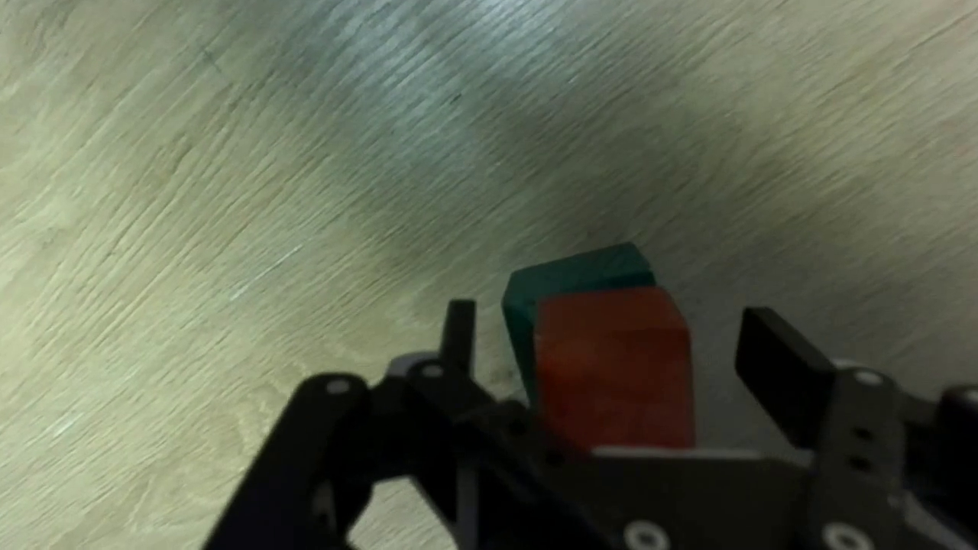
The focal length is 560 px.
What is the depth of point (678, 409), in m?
0.155
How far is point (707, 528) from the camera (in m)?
0.081
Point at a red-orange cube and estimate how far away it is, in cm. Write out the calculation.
Pixel: (613, 333)
Endpoints: (537, 373), (690, 366)
Apparent span = √((690 − 537)² + (373 − 366)²) = 153 px
True span ≈ 4.2 cm
Depth = focal length × true span ÷ apparent span = 560 × 4.2 ÷ 153 = 15.4 cm
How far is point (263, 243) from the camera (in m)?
0.238
